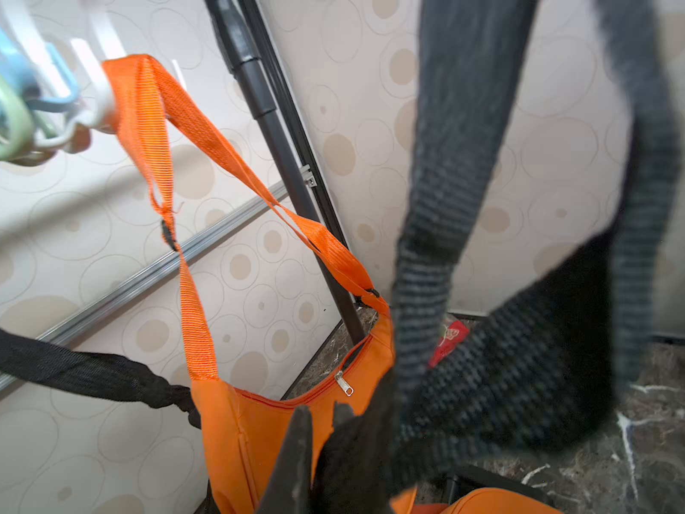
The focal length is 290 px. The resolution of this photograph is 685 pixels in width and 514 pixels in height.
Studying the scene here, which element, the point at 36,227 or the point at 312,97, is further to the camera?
the point at 312,97

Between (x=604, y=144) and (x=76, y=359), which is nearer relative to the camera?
(x=76, y=359)

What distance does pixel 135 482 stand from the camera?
505mm

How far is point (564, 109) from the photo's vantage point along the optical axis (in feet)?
1.64

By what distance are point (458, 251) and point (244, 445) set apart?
8.47 inches

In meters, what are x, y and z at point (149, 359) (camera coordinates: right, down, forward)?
(-0.372, 0.185, 0.524)

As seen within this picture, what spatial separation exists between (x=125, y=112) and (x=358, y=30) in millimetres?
578

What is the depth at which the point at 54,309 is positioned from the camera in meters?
0.42

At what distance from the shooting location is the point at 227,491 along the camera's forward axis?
0.631 ft

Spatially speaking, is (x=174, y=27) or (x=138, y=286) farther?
(x=174, y=27)

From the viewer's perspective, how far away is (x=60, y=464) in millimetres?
425

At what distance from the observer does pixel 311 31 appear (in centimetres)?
64.6

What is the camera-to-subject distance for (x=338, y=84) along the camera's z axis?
67.6 cm

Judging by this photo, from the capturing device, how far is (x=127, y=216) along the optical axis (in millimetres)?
495

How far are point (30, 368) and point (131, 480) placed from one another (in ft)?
1.63

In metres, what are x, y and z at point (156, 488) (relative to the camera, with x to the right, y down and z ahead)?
(-0.363, 0.421, 0.531)

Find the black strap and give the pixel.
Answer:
(437, 201)

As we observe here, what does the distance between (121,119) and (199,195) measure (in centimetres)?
46.6
